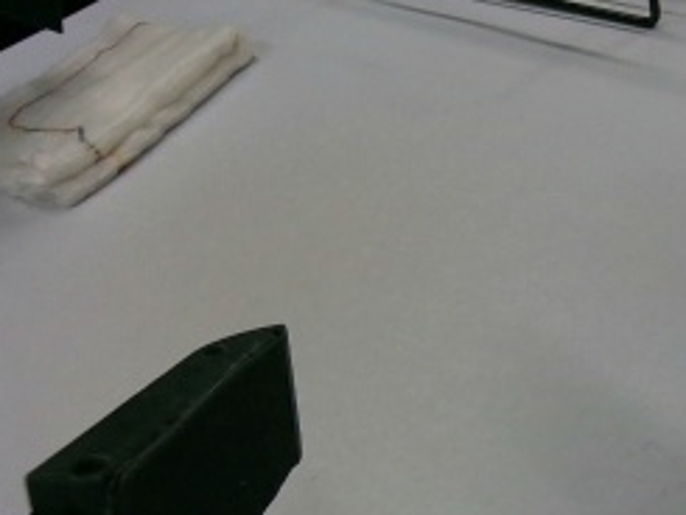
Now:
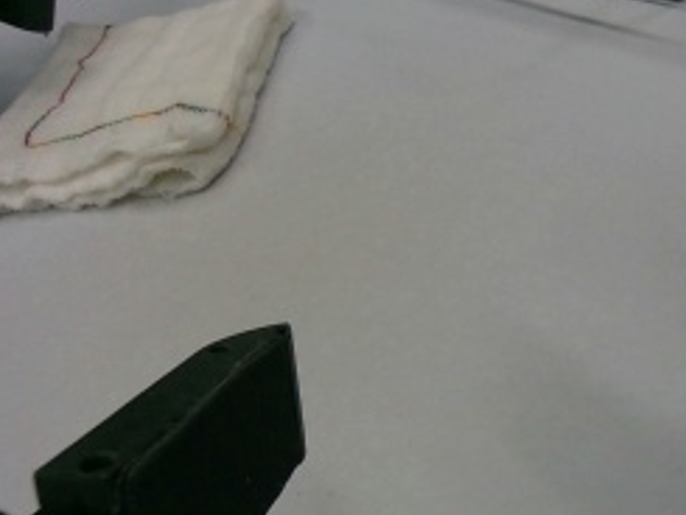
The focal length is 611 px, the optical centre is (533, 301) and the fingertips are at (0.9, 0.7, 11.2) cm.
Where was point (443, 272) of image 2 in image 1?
[427, 278]
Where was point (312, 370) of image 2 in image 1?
[302, 368]
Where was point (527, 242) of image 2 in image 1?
[507, 250]
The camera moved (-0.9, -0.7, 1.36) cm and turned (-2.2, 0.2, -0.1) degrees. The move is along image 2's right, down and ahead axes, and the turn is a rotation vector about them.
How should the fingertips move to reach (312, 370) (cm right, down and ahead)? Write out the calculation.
Match in image 1: (302, 368)
Lens distortion: small
Without the rotation = (302, 368) rotated by (2.2, -0.2, 0.1) degrees = (300, 344)
Disparity in y = 344 - 370 = -26 px
Pixels from centre = 344 - 301 = 43 px
Depth = (focal length × move down - pixels from centre × move ahead) / disparity = (611 × (-0.7) - 43 × 1.36) / (-26) = (-427.7 - 58.48) / (-26) = -486.18 / (-26) = 18.7 cm
Right of the camera = (x - centre x) × depth / focal length = (312 - 533) × 18.7 / 611 = -6.8 cm
Down from the camera = (y - centre y) × depth / focal length = (370 - 301) × 18.7 / 611 = 2.1 cm
From the fingertips = (right, down, depth) - fingertips = (-6.8, 2.1, 18.7) - (0.9, 0.7, 11.2) = (-7.7, 1.4, 7.5) cm
Between the fingers? no
